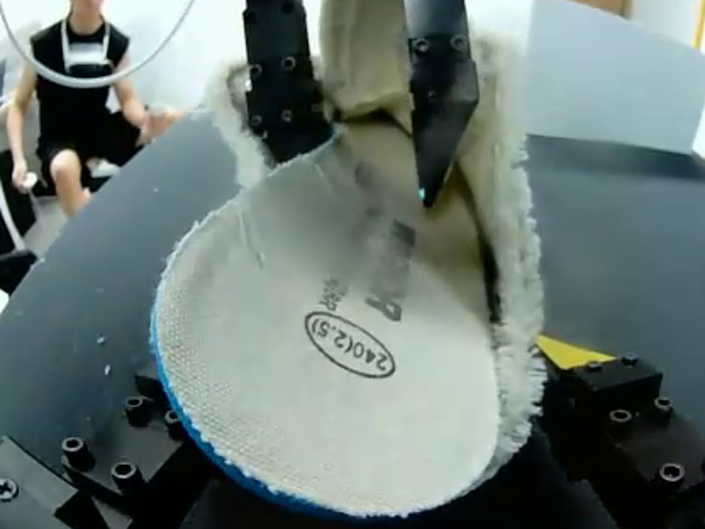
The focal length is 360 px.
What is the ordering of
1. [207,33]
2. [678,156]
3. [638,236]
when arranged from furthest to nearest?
[207,33]
[678,156]
[638,236]

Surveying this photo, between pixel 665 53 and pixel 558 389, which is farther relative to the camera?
pixel 665 53

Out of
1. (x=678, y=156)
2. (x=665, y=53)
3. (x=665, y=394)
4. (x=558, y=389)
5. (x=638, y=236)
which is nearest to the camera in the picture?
(x=558, y=389)

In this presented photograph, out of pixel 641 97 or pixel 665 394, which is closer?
pixel 665 394

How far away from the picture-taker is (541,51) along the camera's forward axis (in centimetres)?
25.2

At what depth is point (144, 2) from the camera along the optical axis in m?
1.129

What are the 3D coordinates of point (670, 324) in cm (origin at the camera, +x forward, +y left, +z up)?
(12.2, -15.0, -3.6)

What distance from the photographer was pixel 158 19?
118.9 centimetres

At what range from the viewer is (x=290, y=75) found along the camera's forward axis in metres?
0.111

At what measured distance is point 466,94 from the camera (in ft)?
0.327

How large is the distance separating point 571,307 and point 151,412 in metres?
0.162

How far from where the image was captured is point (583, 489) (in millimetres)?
80

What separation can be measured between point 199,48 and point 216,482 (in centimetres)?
169.2

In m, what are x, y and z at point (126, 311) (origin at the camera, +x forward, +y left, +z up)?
(0.143, 0.106, -0.025)

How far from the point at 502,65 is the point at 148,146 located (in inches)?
12.89

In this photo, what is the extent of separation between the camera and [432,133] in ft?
0.351

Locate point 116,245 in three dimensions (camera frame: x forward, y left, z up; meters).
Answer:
(0.181, 0.142, 0.006)

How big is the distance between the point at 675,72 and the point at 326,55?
1.336 feet

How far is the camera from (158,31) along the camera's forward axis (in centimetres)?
122.4

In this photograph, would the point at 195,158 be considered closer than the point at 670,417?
No

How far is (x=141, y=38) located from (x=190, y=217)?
1.716m

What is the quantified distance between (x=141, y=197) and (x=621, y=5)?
5.771 feet

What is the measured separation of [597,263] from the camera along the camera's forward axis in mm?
160
